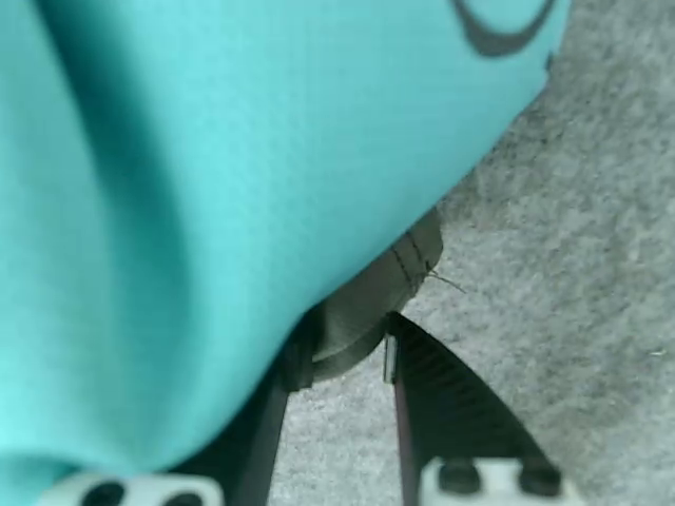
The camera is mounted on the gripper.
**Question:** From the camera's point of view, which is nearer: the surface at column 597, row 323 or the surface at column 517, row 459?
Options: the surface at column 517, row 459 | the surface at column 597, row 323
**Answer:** the surface at column 517, row 459

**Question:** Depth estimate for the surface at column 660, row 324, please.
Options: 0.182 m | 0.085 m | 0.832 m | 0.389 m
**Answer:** 0.182 m

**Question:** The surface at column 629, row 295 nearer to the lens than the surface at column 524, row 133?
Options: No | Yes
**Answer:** No

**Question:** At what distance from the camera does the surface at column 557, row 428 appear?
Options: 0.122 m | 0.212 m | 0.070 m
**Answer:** 0.212 m

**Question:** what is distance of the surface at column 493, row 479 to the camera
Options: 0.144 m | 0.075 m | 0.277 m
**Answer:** 0.075 m

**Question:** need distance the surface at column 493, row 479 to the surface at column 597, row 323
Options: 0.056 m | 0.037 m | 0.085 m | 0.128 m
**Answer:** 0.128 m

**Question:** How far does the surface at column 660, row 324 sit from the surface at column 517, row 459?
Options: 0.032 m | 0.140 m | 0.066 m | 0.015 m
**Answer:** 0.140 m

